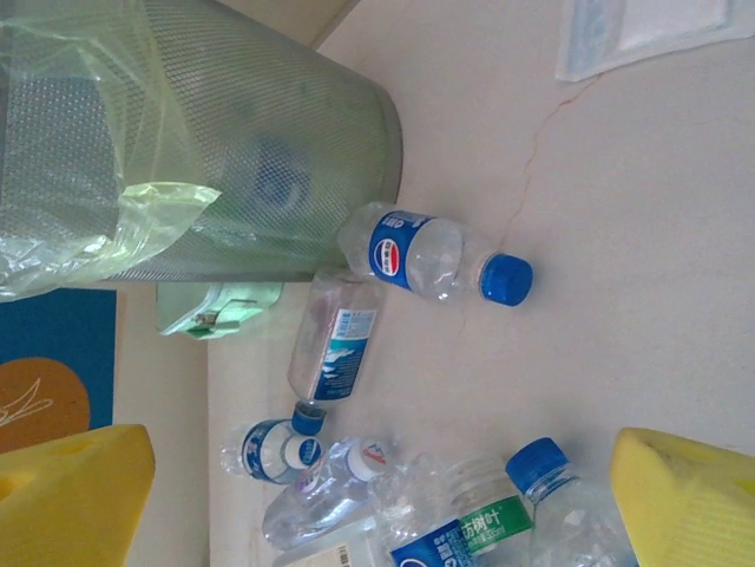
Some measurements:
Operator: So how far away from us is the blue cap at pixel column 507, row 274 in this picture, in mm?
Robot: 272 mm
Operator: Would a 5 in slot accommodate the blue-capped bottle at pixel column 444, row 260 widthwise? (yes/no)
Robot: yes
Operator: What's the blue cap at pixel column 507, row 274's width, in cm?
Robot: 3.1 cm
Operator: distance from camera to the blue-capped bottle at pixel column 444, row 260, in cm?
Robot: 29.3 cm
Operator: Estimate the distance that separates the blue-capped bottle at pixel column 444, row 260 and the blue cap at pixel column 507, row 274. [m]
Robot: 0.041 m
